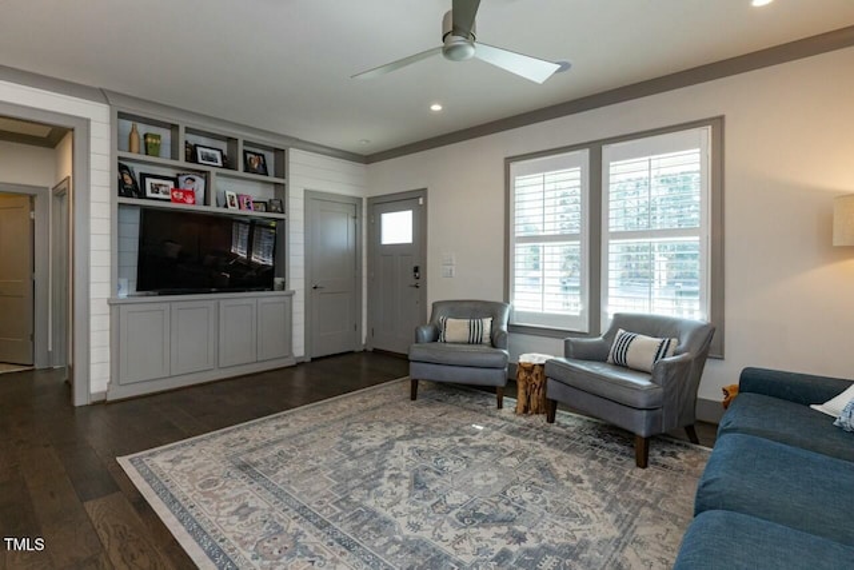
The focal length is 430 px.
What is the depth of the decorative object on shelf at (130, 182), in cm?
403.5
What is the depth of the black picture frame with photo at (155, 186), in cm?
425.0
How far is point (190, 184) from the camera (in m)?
4.51
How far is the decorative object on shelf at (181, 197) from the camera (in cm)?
435.7
